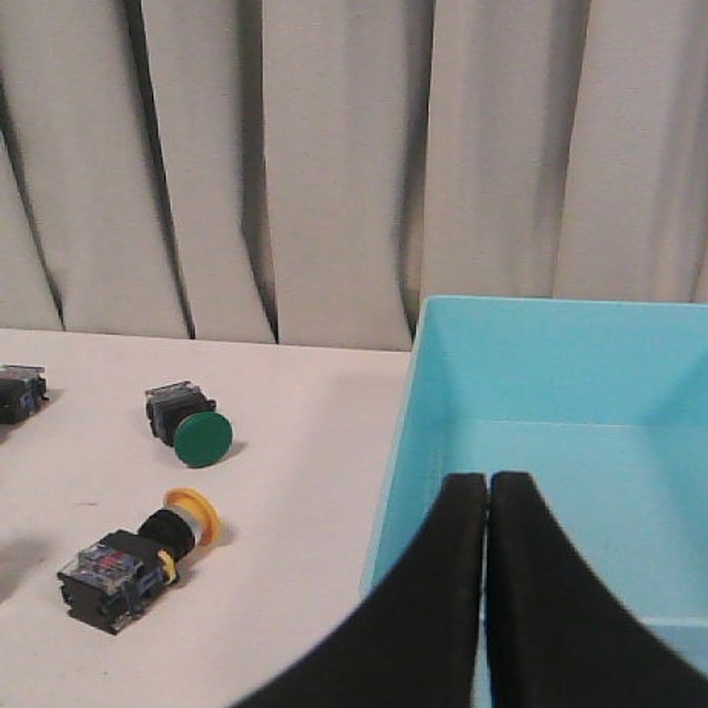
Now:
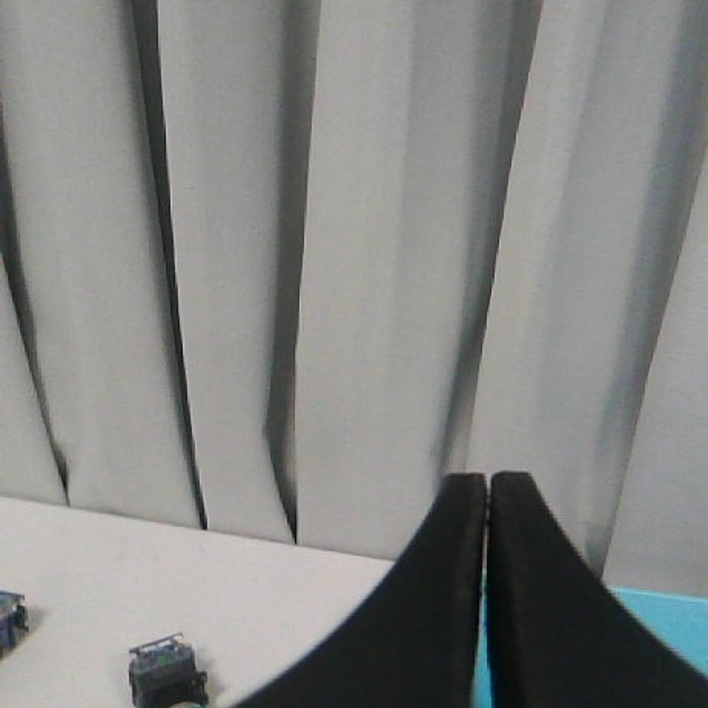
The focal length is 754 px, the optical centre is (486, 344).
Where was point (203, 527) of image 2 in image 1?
[191, 336]
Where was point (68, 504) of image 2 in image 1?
[64, 328]
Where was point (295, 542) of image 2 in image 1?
[277, 341]
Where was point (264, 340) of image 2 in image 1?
[237, 144]
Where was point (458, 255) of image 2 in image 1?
[402, 49]
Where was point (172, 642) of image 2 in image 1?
[182, 386]
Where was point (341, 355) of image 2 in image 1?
[306, 149]
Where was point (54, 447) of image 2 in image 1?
[48, 276]
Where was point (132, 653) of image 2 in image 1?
[148, 394]
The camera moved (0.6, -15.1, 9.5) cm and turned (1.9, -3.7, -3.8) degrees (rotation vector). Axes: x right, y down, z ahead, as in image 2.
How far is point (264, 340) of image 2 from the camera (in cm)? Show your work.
Same point in image 1: (237, 144)
Lens distortion: small
Corrected for the turn = (237, 144) rotated by (-1.9, 3.7, 3.8) degrees = (304, 160)
Parallax in y = 160 - 340 = -180 px
Pixels from centre = 160 - 344 = -184 px
Depth = (focal length · move down - pixels from centre · move ahead) / parallax = (754 · (-15.1) - (-184) · 9.5) / (-180) = (-11385.4 - (-1748)) / (-180) = -9637.4 / (-180) = 53.5 cm
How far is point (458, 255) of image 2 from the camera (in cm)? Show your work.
Same point in image 1: (402, 49)
Lens distortion: small
Corrected for the turn = (402, 49) rotated by (-1.9, 3.7, 3.8) degrees = (470, 75)
Parallax in y = 75 - 255 = -180 px
Pixels from centre = 75 - 344 = -269 px
Depth = (focal length · move down - pixels from centre · move ahead) / parallax = (754 · (-15.1) - (-269) · 9.5) / (-180) = (-11385.4 - (-2555.5)) / (-180) = -8829.9 / (-180) = 49.1 cm
